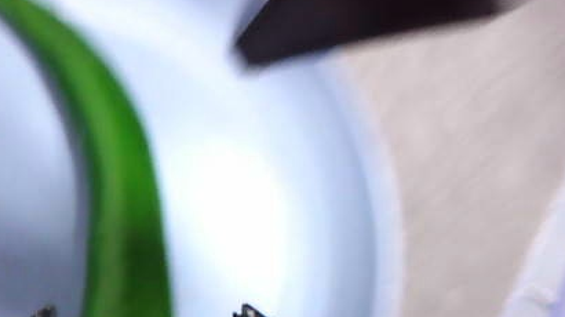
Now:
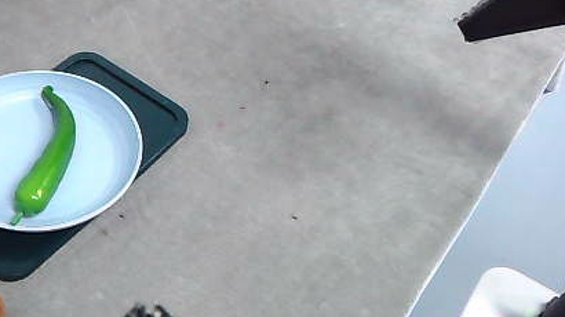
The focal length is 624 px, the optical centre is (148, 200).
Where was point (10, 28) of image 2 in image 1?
out of view
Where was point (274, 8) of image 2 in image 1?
out of view
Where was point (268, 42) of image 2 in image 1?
out of view
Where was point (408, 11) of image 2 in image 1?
out of view
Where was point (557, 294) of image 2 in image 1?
out of view
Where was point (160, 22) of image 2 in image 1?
out of view
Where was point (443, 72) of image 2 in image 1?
out of view
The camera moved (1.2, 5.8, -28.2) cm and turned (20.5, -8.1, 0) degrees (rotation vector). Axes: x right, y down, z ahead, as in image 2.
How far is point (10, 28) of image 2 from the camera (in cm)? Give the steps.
In image 1: out of view, so can't triangulate
Estimated depth ~ 73.7 cm
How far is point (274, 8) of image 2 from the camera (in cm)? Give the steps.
In image 1: out of view, so can't triangulate
Estimated depth ~ 79.0 cm
